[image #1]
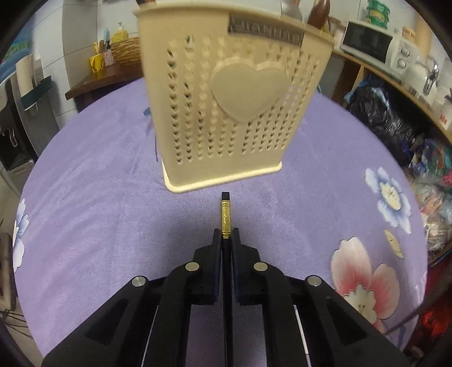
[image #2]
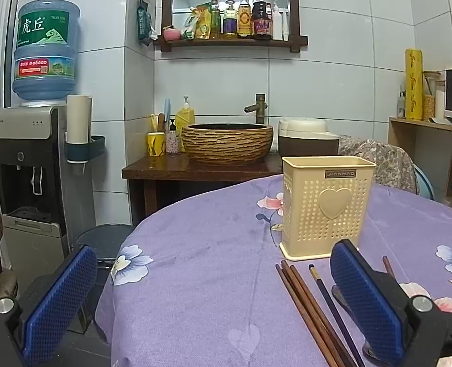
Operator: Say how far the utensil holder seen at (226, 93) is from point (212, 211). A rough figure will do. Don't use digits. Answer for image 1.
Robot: Ten centimetres
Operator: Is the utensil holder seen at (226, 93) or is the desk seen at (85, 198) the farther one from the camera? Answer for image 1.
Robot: The desk
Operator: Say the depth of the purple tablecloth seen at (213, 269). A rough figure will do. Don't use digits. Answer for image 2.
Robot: Forty-two centimetres
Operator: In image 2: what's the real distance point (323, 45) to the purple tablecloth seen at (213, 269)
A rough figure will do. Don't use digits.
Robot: One hundred thirty-four centimetres
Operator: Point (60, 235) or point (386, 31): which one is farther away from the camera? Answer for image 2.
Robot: Point (386, 31)
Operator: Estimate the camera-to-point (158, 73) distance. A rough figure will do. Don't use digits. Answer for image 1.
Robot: Seven centimetres
